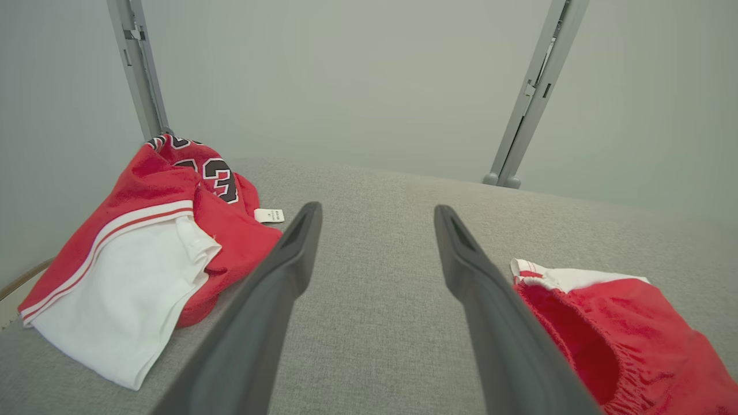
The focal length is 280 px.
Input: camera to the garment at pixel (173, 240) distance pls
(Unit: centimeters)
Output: 23.6 centimeters.
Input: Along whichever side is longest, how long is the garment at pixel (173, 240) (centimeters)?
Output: 22.2 centimeters.
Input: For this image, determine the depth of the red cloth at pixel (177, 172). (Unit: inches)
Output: 10.4 inches.
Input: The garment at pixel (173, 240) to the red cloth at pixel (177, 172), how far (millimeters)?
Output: 69 millimeters.
